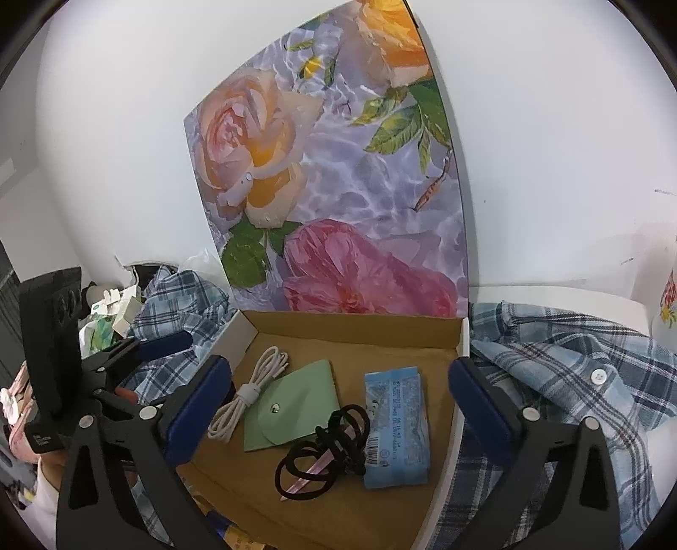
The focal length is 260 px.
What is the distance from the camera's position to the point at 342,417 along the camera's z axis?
0.165 m

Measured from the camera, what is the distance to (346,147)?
0.173 metres

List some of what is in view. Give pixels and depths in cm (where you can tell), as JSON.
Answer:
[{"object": "blue tissue pack", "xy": [396, 423], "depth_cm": 14.3}, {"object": "box", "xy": [345, 380], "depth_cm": 21.1}, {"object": "cable", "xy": [250, 394]}, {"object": "pouch", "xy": [292, 406], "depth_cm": 20.1}]

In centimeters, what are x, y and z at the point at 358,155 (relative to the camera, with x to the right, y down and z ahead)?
(1.4, -9.3, 17.1)

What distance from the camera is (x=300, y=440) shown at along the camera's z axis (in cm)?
17.8

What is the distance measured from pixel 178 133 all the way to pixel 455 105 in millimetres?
357

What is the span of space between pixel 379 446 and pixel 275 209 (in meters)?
0.215

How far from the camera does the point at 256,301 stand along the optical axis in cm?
32.1

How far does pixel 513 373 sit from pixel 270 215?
0.806 feet

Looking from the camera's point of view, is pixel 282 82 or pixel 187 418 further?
pixel 282 82

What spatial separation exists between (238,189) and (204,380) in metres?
0.221

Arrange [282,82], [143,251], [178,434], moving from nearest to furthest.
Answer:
[178,434] < [282,82] < [143,251]

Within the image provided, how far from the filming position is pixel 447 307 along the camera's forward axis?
18.9 cm

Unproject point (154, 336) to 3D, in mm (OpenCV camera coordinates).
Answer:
(-288, 83, 327)

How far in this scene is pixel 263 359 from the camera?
10.01 inches

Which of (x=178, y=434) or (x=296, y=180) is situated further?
(x=296, y=180)

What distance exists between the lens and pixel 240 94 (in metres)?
0.191

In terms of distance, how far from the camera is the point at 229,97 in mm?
198
